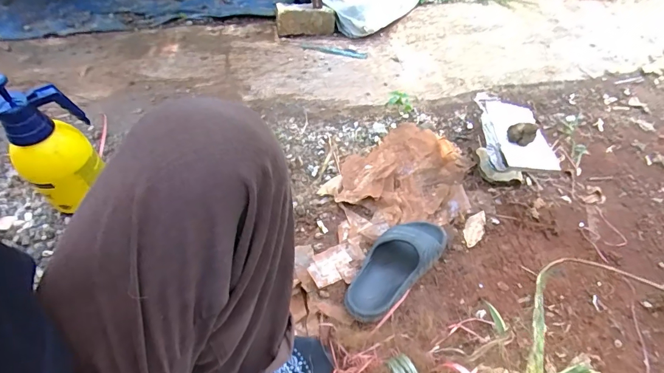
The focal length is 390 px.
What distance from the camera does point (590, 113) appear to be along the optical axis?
122.3 cm

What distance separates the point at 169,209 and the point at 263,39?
4.206 ft

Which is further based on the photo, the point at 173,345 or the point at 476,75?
the point at 476,75

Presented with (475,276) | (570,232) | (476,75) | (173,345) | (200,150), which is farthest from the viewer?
(476,75)

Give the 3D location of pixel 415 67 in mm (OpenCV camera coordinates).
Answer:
(290, -418, 1348)

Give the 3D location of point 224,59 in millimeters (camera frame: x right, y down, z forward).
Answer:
(-363, -426, 1295)

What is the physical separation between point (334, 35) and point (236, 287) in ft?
4.240

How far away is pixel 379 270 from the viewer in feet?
2.548

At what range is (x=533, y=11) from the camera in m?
1.707

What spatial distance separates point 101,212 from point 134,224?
1.12 inches

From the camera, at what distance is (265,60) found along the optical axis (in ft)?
4.321

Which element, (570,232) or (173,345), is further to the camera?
(570,232)

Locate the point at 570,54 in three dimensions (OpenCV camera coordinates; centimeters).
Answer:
(90.4, -50.2, 146.2)

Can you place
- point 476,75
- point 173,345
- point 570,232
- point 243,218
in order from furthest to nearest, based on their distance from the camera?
1. point 476,75
2. point 570,232
3. point 173,345
4. point 243,218

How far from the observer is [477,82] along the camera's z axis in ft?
4.181

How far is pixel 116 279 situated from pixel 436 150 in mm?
880

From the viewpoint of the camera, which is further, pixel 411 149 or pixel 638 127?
pixel 638 127

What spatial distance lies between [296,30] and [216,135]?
127.0 cm

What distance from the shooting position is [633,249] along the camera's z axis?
90.6 cm

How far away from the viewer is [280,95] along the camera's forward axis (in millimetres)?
1182

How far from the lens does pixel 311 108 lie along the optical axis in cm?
115.0

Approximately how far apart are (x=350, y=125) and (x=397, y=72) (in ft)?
1.092

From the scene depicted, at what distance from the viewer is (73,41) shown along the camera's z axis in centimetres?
128.0
